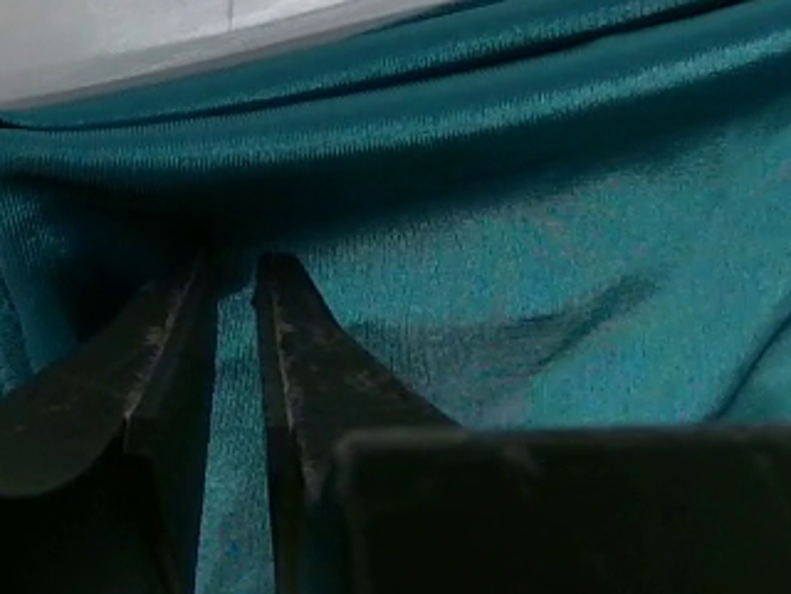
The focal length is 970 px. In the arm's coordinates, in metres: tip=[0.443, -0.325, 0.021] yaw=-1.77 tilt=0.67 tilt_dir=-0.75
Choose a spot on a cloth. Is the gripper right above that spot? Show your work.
Cloth: at (700, 172)
Spot straight below the gripper: (218, 248)
Offset right in the image ≈ 0.100 m
Offset up in the image ≈ -0.001 m
Image right, in the arm's axes = (cos(yaw), sin(yaw)) = (cos(-1.77), sin(-1.77)) = (-0.198, -0.980)
Image up, in the arm's axes = (-sin(yaw), cos(yaw)) = (0.980, -0.198)
Move = offset right * image right + offset up * image up = 0.100 * (-0.198, -0.980) + (-0.001) * (0.980, -0.198) = (-0.021, -0.098) m
Target = tip + move = (0.443, -0.325) + (-0.021, -0.098) = (0.422, -0.423) m
Distance to move = sqrt((-0.021)^2 + (-0.098)^2) = 0.100 m
Lined up (within 0.02 m)? 0.100 >= 0.02, so no
